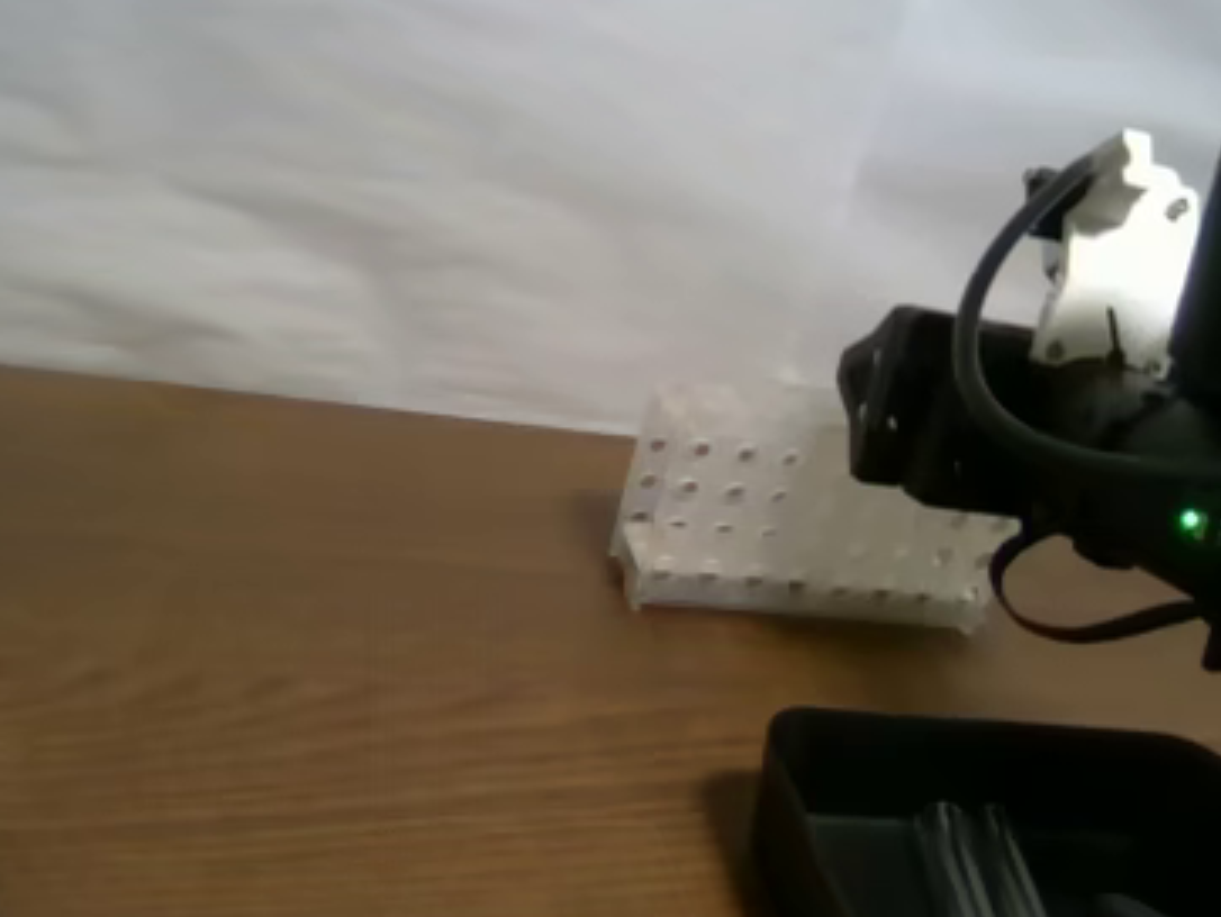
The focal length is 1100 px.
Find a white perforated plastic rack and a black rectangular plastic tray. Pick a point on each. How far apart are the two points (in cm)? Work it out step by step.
White perforated plastic rack: at (753, 534), depth: about 50.0 cm
Black rectangular plastic tray: at (1141, 820), depth: about 40.7 cm
Difference across the image: about 16.7 cm
Depth difference = 50.0 - 40.7 = 9.3 cm
Distance = sqrt(difference across the image^2 + depth difference^2) = sqrt(16.7^2 + 9.3^2) = 19.1 cm
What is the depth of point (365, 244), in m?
0.584
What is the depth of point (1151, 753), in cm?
39.5
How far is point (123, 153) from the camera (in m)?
0.544
